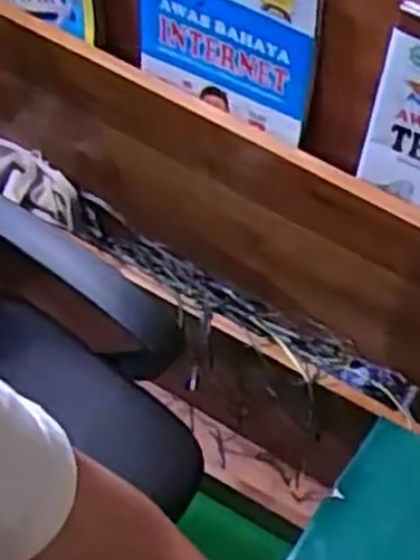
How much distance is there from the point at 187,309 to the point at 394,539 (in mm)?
535

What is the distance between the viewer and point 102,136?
3.764 feet

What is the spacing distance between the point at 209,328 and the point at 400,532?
0.521 meters

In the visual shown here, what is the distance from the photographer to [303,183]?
3.094 ft

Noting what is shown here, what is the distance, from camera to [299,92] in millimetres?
929

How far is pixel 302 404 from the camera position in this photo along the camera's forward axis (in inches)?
44.60

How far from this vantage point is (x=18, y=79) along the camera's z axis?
1155 mm

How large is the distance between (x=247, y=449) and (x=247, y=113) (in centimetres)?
59.7

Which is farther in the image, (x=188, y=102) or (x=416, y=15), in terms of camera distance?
(x=188, y=102)

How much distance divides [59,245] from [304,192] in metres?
0.262

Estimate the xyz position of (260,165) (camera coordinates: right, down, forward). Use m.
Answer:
(0.057, -0.122, 0.966)

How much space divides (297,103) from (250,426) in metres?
0.552

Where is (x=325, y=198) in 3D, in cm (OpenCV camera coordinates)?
(12.5, -8.6, 93.8)

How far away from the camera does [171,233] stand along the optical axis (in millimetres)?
1214

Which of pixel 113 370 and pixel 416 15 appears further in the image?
pixel 113 370

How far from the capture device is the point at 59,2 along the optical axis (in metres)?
1.051

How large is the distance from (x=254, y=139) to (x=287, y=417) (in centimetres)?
42.4

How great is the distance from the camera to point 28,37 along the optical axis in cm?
106.0

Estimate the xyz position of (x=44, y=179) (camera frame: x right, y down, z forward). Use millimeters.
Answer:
(-214, -128, 1212)

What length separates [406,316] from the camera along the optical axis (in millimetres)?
1081
